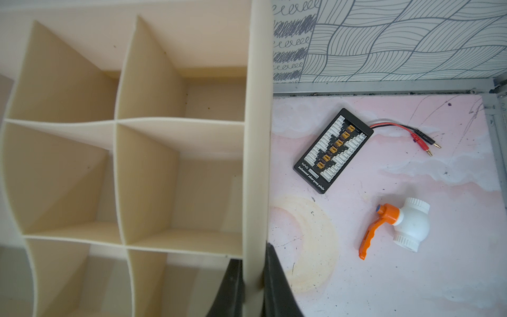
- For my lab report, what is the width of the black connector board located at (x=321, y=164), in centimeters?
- 6.7cm
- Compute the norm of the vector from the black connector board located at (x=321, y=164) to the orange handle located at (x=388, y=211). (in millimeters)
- 124mm
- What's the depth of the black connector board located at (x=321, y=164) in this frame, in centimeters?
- 31.9cm
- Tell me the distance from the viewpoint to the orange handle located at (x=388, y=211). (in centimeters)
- 28.8cm
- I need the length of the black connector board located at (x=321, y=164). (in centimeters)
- 14.2cm
